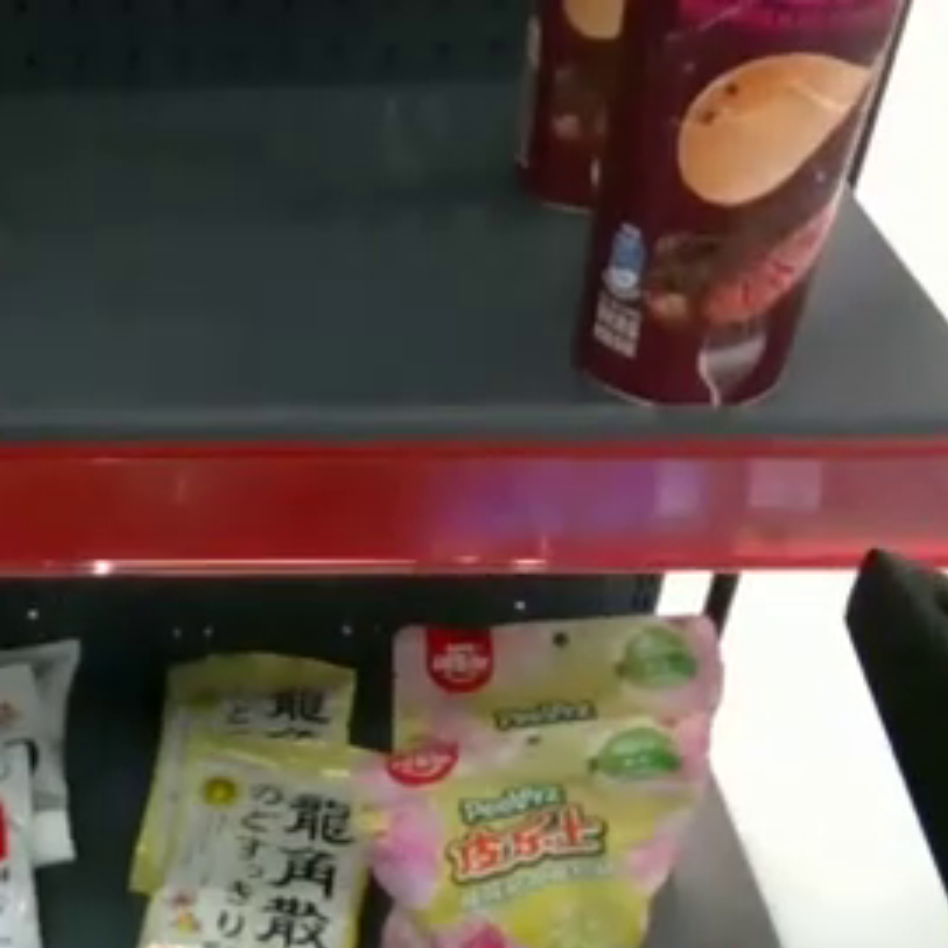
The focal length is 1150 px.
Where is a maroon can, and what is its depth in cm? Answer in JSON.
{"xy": [750, 71], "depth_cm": 27.7}
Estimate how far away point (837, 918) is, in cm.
141.3
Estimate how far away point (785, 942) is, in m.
1.389
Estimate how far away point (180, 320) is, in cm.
38.6
